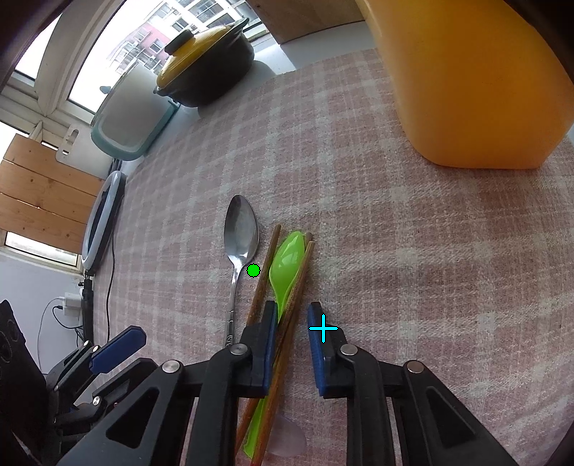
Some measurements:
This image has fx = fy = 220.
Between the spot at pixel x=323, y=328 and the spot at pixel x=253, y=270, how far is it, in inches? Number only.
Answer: 3
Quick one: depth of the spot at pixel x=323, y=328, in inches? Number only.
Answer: 4
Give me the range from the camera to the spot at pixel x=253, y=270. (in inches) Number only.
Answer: 6
